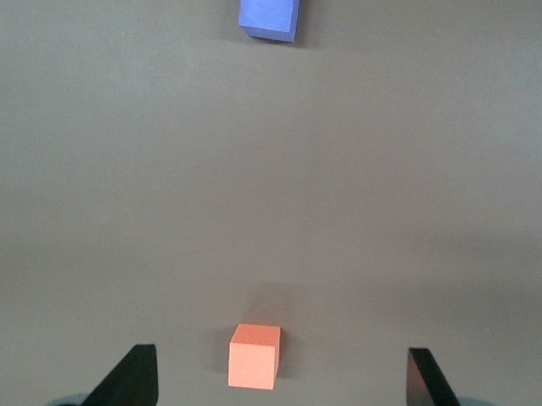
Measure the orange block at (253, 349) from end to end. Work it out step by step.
Physical span ≈ 8.2 cm
Edge pixels: (251, 387), (256, 324)
Span in pixels = √((256 - 251)² + (387 - 324)²) = 63 px
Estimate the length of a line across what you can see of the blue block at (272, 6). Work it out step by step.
Physical span ≈ 6.4 cm
Edge pixels: (241, 3), (297, 9)
Span in pixels = √((297 - 241)² + (9 - 3)²) = 56 px
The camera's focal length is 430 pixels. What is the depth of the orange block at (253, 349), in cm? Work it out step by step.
Distance from the camera = focal length · physical span / span in pixels = 430 · 8.2 / 63 = 56.0 cm
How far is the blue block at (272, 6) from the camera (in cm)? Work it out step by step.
Distance from the camera = focal length · physical span / span in pixels = 430 · 6.4 / 56 = 49.1 cm
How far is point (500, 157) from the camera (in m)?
0.560
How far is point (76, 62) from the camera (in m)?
0.556
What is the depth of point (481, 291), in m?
0.592
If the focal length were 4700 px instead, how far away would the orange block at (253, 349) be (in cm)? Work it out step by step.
Distance from the camera = focal length · physical span / span in pixels = 4700 · 8.2 / 63 = 611.7 cm
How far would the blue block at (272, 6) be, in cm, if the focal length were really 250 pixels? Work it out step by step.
Distance from the camera = focal length · physical span / span in pixels = 250 · 6.4 / 56 = 28.6 cm
